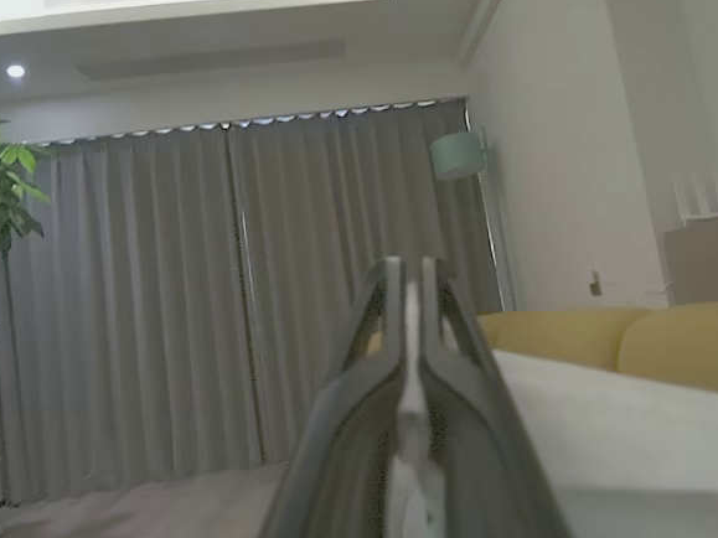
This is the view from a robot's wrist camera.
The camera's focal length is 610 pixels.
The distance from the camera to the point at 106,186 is three hundred sixty-four centimetres.
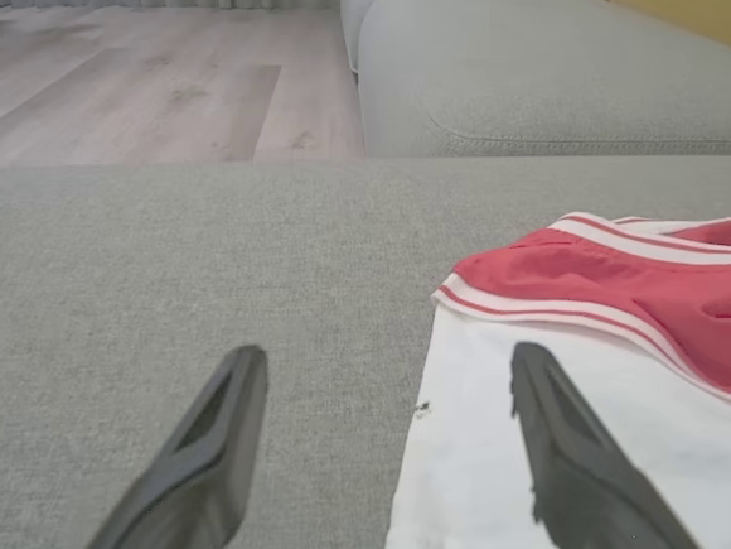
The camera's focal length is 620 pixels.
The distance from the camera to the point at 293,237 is thirty-one centimetres.
